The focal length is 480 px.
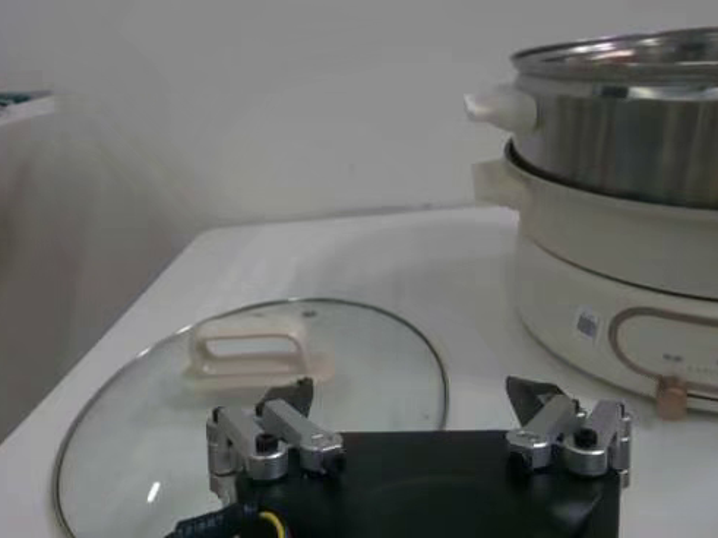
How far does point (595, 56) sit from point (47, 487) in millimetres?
549

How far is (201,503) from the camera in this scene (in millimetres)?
298

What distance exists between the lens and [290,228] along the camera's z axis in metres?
0.703

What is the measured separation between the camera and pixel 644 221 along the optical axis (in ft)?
0.881

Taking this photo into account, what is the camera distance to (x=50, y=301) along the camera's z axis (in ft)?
2.736

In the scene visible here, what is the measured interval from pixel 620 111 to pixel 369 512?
0.801 feet

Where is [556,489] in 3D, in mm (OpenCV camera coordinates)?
(57, 63, 134)

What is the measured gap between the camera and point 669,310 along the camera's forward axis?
27.9cm

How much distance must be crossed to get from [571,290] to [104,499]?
335 mm

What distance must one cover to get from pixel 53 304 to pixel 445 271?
688 millimetres

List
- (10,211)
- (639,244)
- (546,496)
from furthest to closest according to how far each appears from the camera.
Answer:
(10,211) > (639,244) > (546,496)

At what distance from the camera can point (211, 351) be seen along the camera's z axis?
1.220 feet

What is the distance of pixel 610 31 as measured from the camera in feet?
1.914

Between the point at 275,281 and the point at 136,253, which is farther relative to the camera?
the point at 136,253

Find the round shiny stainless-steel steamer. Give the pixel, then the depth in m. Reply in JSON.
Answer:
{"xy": [682, 144], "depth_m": 0.241}

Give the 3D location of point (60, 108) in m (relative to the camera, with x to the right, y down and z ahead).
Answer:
(-0.416, -0.223, 0.693)

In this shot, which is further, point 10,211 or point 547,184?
point 10,211

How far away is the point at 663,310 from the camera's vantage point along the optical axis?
0.920 ft
